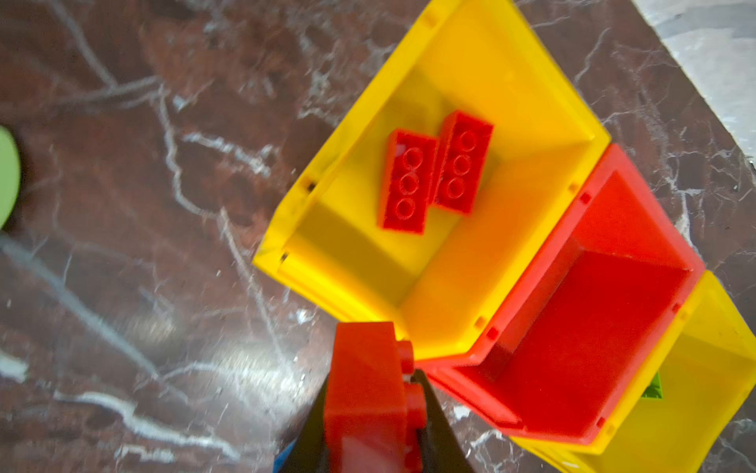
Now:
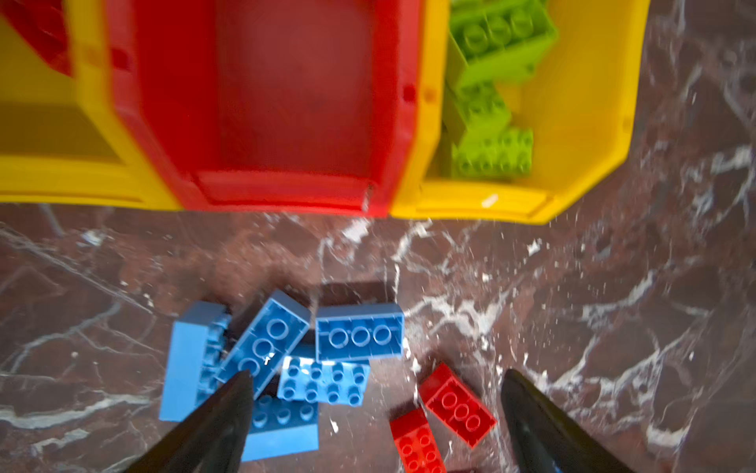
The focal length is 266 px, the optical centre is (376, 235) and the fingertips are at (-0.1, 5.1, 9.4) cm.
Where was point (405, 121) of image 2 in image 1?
[591, 434]
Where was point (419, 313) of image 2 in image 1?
out of view
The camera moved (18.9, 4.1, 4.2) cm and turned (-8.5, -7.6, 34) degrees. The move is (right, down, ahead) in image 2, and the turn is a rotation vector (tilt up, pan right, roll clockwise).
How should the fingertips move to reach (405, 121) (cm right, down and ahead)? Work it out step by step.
Match in image 1: (591, 434)
Lens distortion: small
Corrected for the turn = (591, 434) rotated by (8.5, 7.6, -34) degrees = (713, 233)
Shift in x = 713 - 405 = 308 px
Pixels from centre = 713 - 376 = 337 px
Depth = (focal length * move right - pixels from centre * move ahead) / shift = (266 * 18.9 - 337 * 4.2) / 308 = (5027.4 - 1415.4) / 308 = 3612 / 308 = 11.7 cm
Right of the camera ~ 1.3 cm
Down from the camera ~ -4.7 cm
Offset = (right, down, depth) - fingertips = (1.3, -4.7, 11.7) - (-0.1, 5.1, 9.4) = (1.4, -9.8, 2.3) cm
Between the fingers? no
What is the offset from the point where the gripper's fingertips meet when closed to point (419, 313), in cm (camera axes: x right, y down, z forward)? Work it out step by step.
Match in image 1: out of view, so can't triangulate
Estimated depth ~ 22.5 cm
Right of the camera ~ 3.6 cm
Down from the camera ~ 6.2 cm
Offset = (right, down, depth) - fingertips = (3.6, 6.2, 22.5) - (-0.1, 5.1, 9.4) = (3.7, 1.1, 13.1) cm
Between the fingers? no
